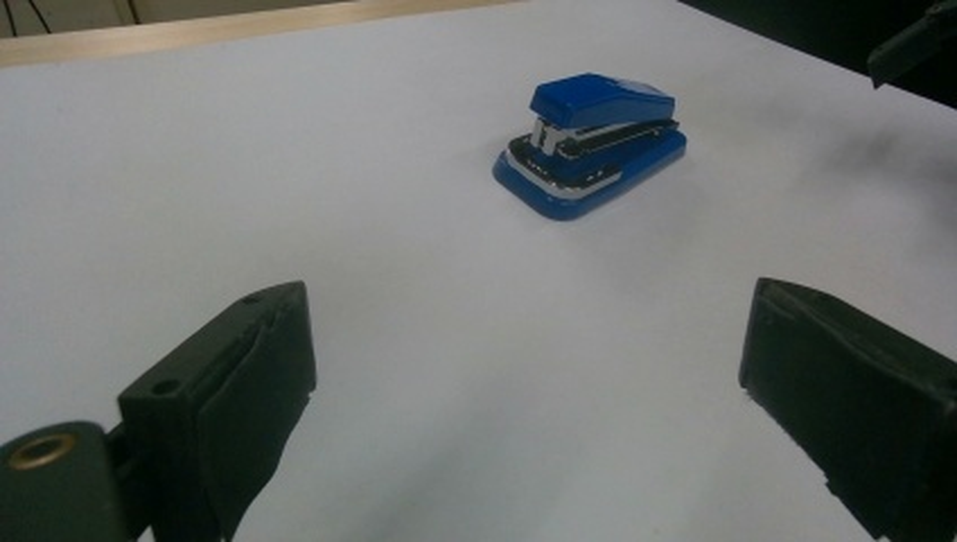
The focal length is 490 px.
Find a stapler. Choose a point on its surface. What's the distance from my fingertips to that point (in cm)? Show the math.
Where the fingertips would meet: pixel (520, 303), depth ≈ 11.4 cm
Stapler: pixel (606, 138), depth ≈ 27.0 cm
Forward = object depth - fingertip depth = 27.0 - 11.4 = 15.6 cm
Right of the fingertips ≈ 6.1 cm
Down from the fingertips ≈ -8.0 cm
Distance = √(forward² + right² + down²) = √(15.6² + 6.1² + (-8.0)²) = 18.6 cm
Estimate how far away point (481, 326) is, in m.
0.200
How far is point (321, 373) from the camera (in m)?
0.175
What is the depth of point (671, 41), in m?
0.469
